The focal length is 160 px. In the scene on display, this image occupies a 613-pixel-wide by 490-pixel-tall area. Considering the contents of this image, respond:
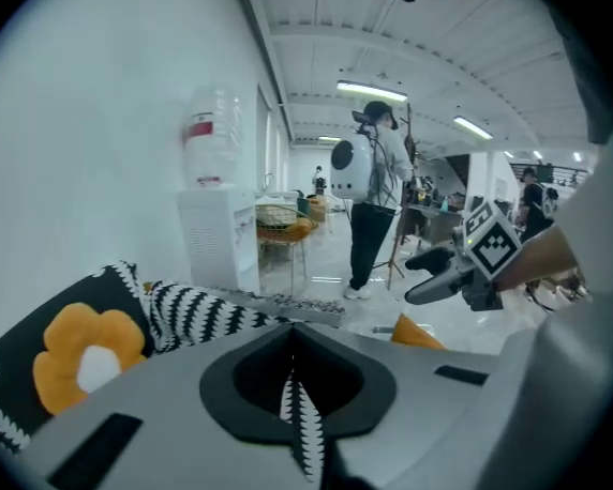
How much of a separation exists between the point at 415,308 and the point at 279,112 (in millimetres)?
4287

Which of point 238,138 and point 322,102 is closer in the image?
point 238,138

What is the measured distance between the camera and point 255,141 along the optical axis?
63.30 inches

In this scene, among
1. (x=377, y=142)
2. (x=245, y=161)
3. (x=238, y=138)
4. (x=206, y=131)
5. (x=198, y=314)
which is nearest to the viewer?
(x=198, y=314)

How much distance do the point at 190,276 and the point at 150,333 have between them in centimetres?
42.1

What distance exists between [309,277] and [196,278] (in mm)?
1071

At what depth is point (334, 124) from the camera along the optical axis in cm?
420.2

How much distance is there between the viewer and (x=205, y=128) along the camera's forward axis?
20.00 inches

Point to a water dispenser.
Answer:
(213, 240)

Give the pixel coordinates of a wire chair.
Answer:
(282, 229)

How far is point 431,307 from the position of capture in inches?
46.89

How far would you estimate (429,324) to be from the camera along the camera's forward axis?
1005mm

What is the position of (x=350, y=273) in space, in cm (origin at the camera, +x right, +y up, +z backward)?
(48.8, -30.9, -173.5)

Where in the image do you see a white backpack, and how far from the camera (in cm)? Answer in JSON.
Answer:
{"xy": [352, 170], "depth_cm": 86.0}

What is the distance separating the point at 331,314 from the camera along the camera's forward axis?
1.252ft

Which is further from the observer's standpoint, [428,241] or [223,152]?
[428,241]

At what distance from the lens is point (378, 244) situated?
1160mm

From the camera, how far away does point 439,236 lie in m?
2.079

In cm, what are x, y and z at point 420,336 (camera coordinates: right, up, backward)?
(44.1, -34.6, -50.6)

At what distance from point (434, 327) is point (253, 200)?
1521mm
